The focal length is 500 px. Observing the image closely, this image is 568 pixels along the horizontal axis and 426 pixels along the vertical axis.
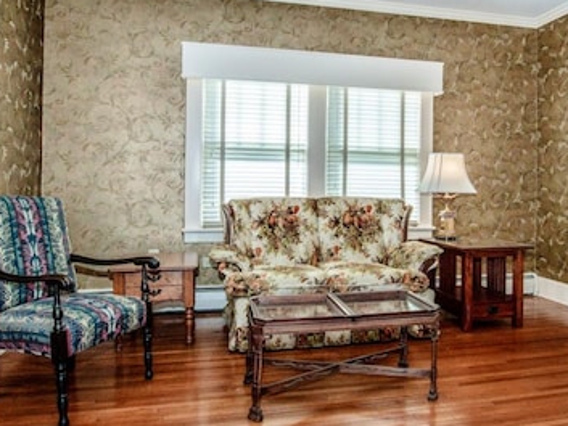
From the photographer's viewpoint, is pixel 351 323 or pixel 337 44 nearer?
pixel 351 323

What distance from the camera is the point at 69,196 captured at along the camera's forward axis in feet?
13.8

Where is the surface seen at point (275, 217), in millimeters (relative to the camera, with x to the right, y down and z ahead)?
(-52, 32, 3997)

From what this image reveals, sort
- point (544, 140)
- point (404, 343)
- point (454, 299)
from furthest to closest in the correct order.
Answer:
point (544, 140), point (454, 299), point (404, 343)

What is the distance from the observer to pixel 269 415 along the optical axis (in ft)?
8.01

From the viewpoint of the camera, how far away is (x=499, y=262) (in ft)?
13.6

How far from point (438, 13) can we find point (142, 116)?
2.89 meters

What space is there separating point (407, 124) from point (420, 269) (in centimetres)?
158

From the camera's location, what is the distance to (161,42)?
4.25 meters

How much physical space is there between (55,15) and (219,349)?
2.94m

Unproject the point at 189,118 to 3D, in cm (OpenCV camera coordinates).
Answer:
(-79, -81, 429)

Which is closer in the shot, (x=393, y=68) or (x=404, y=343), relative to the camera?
(x=404, y=343)

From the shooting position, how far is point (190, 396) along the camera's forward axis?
2706mm

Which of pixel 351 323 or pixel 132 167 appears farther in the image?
pixel 132 167

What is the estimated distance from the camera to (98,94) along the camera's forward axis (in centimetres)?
420

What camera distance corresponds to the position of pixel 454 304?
403cm

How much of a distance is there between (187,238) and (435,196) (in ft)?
7.58

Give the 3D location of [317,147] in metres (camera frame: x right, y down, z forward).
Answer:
(0.31, -0.60, 4.47)

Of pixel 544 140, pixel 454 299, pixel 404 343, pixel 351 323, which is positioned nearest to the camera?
pixel 351 323

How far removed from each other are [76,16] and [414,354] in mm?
3665

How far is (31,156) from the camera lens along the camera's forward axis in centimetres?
396

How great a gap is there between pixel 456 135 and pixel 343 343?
2.41 metres

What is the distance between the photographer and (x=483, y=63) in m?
4.73
